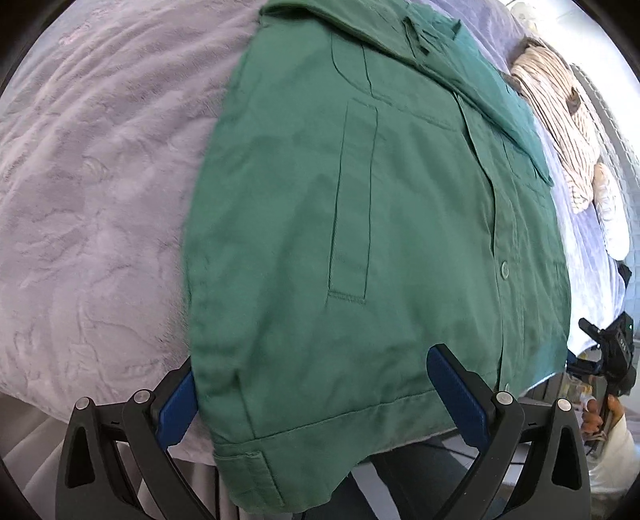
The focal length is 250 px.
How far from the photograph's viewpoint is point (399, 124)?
16.0 centimetres

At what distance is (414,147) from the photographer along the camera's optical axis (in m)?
0.16

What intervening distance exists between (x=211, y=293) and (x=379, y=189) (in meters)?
0.11

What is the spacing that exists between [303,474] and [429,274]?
138 mm

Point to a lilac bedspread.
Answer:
[100, 200]

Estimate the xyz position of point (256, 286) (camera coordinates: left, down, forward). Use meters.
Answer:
(0.027, 0.007, 0.104)

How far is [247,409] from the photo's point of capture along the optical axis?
0.306ft

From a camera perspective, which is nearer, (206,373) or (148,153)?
(206,373)

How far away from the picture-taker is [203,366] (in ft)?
0.29

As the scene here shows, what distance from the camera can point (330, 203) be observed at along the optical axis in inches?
4.97

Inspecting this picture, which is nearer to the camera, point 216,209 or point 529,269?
point 216,209

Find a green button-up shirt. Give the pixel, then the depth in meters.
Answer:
[360, 224], 0.131 meters

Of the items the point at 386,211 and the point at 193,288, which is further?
the point at 386,211

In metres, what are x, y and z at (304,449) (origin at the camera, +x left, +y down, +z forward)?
(0.008, 0.091, 0.101)

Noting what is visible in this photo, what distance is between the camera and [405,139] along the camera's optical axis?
16.0 centimetres

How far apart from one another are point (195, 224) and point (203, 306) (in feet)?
0.12

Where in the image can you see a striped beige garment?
(560, 116)

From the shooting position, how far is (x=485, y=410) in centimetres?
5.7

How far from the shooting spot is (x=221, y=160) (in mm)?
108

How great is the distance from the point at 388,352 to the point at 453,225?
0.11 metres
